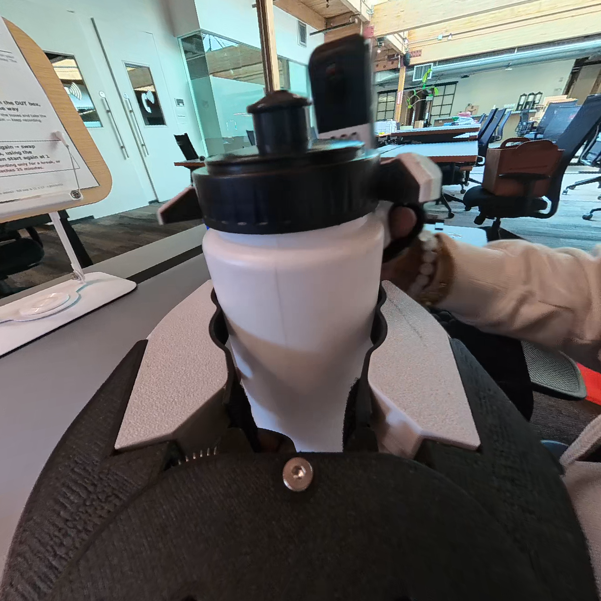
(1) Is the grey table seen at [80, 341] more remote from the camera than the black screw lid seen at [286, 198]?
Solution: Yes.
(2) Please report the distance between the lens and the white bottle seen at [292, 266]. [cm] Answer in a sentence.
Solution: Measured from the camera, the white bottle seen at [292, 266] is 7.4cm away.
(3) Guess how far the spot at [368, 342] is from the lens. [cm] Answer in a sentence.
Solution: The z-distance from the camera to the spot at [368, 342] is 10.9cm.
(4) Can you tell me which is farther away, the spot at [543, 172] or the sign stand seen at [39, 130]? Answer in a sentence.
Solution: Between the sign stand seen at [39, 130] and the spot at [543, 172], the one that lies farther from the camera is the spot at [543, 172].
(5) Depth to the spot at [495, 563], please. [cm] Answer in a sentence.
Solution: The spot at [495, 563] is at a depth of 3.9cm.
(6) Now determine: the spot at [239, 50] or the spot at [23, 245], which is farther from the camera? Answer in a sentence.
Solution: Of the pair the spot at [239, 50] and the spot at [23, 245], the one farther out is the spot at [239, 50].
